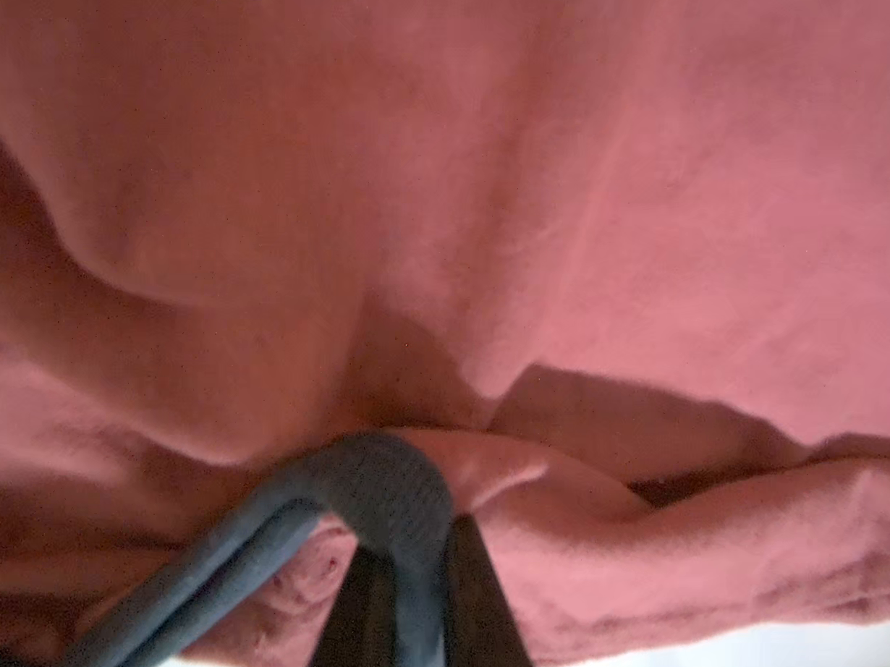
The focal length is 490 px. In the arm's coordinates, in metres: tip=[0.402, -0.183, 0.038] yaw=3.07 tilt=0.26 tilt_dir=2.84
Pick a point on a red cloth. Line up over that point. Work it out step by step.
Red cloth: at (532, 147)
Where the gripper would land: (418, 547)
Gap right in the picture ≈ 0.024 m
Gap up in the picture ≈ 0.068 m
Picture right, in the arm's axes = (cos(yaw), sin(yaw)) = (cos(3.07), sin(3.07)) = (-0.997, 0.072)
Picture up, in the arm's axes = (-sin(yaw), cos(yaw)) = (-0.072, -0.997)
Move = gap right × picture right + gap up × picture up = 0.024 × (-0.997, 0.072) + 0.068 × (-0.072, -0.997) = (-0.029, -0.066) m
New position = tip + move = (0.402, -0.183) + (-0.029, -0.066) = (0.373, -0.249) m
Length of the move = √((-0.029)² + (-0.066)²) = 0.072 m
Lined up before moving (within 0.02 m)? 0.072 ≥ 0.02, so no
